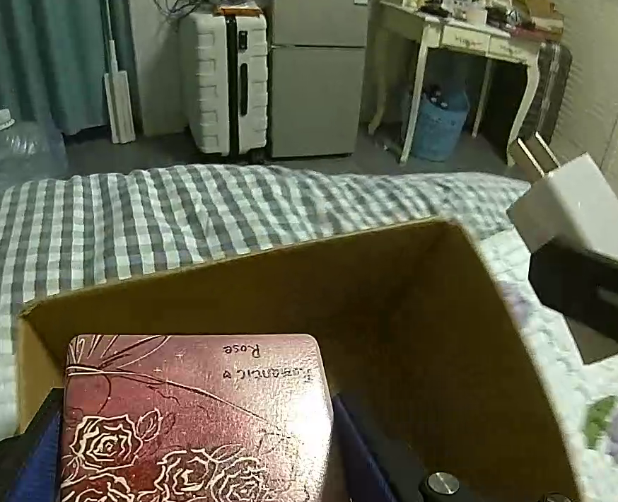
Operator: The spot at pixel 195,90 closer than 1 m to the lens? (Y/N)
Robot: N
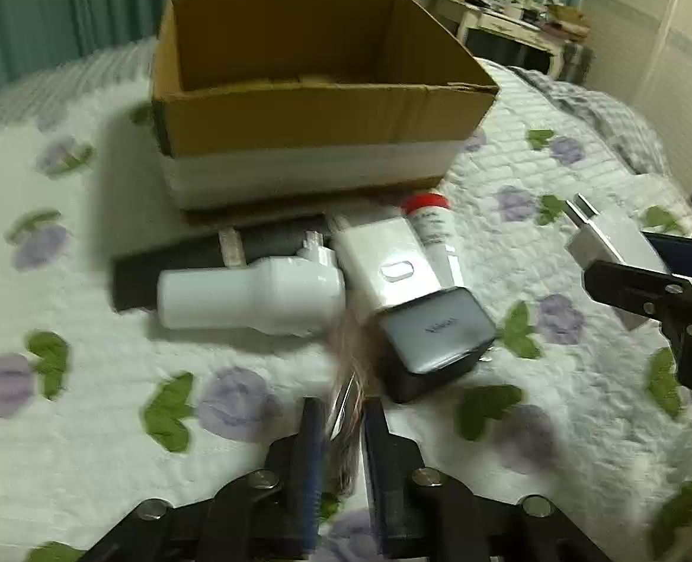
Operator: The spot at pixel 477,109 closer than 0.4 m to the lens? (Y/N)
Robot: Y
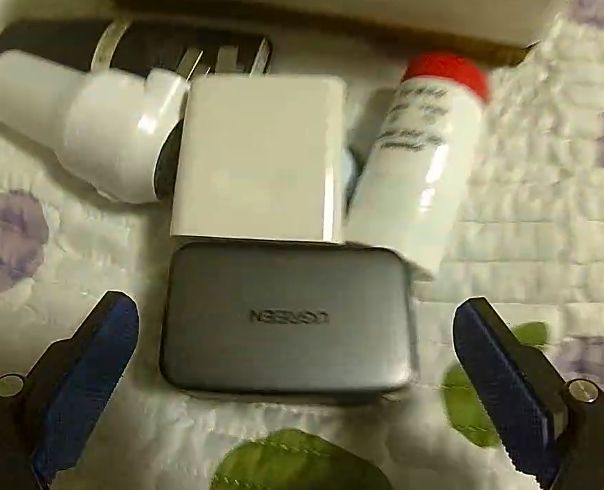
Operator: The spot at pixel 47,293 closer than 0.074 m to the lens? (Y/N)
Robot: N
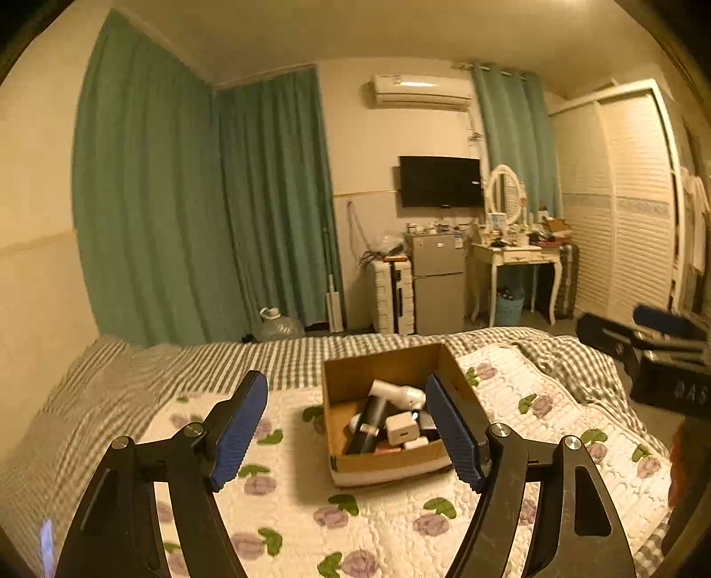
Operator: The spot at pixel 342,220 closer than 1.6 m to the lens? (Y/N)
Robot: N
